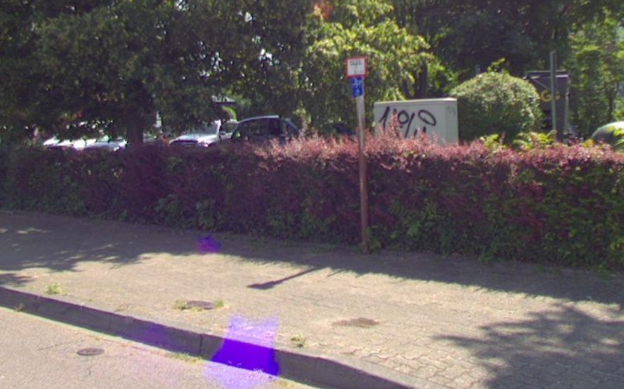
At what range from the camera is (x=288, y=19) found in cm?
1114

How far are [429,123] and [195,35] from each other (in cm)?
366

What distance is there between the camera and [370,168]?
28.2 ft

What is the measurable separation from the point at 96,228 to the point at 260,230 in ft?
9.18

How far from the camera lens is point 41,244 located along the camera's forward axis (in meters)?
9.95

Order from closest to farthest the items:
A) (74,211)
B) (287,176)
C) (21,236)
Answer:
(287,176)
(21,236)
(74,211)

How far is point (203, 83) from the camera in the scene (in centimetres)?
1248

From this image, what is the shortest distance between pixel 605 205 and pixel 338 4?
9.37 metres

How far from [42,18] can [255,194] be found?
5.14 meters

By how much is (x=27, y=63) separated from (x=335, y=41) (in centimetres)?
496

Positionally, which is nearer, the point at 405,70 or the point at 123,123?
the point at 405,70

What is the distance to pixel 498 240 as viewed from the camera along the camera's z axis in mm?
7889

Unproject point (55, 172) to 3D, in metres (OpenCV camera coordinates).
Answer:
(-3.87, -0.31, 11.93)

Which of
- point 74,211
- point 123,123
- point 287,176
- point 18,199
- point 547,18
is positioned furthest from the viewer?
point 547,18

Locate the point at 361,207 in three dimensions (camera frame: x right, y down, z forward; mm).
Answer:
(515, 130, 8712)

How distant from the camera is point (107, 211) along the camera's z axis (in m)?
11.4

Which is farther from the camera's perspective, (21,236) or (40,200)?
(40,200)

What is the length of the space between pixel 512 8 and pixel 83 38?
52.4ft

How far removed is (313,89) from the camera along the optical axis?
489 inches

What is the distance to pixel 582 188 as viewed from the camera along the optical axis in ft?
23.9

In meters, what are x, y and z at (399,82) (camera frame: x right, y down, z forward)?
(1.39, -1.74, 12.91)

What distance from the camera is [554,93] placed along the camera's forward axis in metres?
16.1
